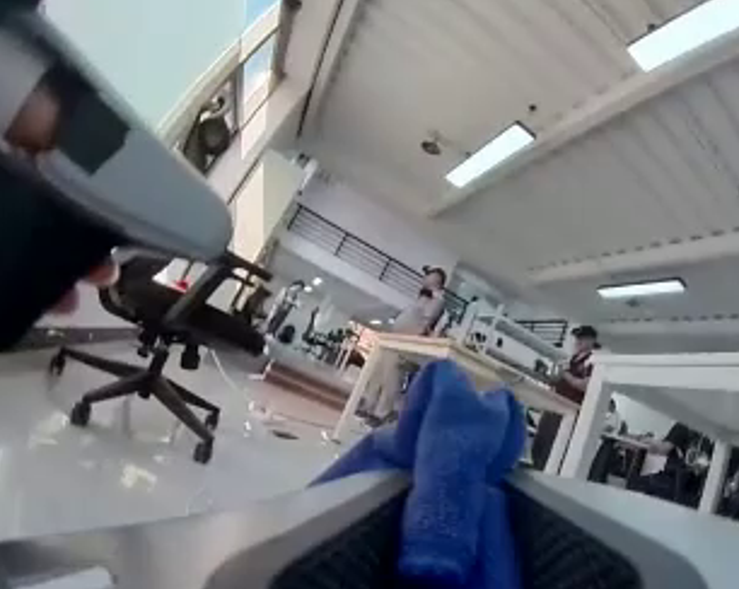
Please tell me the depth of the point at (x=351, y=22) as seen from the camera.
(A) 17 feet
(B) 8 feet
B
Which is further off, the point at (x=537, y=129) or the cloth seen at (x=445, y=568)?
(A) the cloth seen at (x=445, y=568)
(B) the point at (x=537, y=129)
B
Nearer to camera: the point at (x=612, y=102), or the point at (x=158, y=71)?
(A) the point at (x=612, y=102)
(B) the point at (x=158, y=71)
B
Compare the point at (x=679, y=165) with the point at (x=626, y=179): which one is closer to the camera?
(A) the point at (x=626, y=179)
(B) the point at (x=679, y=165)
B
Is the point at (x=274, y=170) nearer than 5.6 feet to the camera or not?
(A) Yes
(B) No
B
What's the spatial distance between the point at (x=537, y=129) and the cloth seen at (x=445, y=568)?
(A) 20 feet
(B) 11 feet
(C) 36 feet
B
